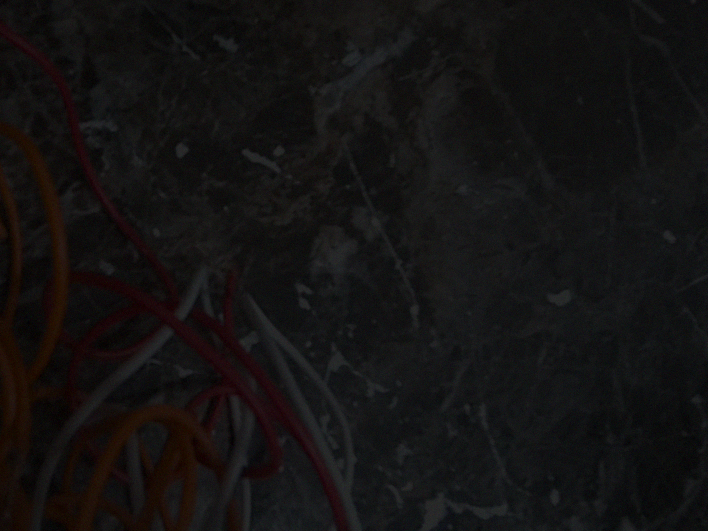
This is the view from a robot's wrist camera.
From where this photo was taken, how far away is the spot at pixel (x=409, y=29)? From the viewpoint of this photo, the spot at pixel (x=409, y=29) is 208 mm away.
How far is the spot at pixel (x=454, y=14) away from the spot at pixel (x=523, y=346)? The actual distance between the spot at pixel (x=454, y=14) and the spot at pixel (x=523, y=346) is close to 88 mm.
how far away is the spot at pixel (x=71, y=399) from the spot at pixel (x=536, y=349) distance from the spot at pixel (x=536, y=349) to the spot at pixel (x=71, y=399) is roughly 130 mm
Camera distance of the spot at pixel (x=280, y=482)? Relative to the camera, the spot at pixel (x=280, y=482) sits at a depth of 158 mm.
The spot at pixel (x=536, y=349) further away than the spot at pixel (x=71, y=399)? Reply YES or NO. YES
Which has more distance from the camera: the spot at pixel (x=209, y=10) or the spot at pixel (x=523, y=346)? Of the spot at pixel (x=523, y=346) and the spot at pixel (x=209, y=10), the camera is farther from the spot at pixel (x=523, y=346).
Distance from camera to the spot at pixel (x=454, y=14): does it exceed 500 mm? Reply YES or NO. NO
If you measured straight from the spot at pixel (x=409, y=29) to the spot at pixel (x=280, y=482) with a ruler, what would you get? The straight-line distance between the spot at pixel (x=409, y=29) and the spot at pixel (x=280, y=482) is 118 mm.
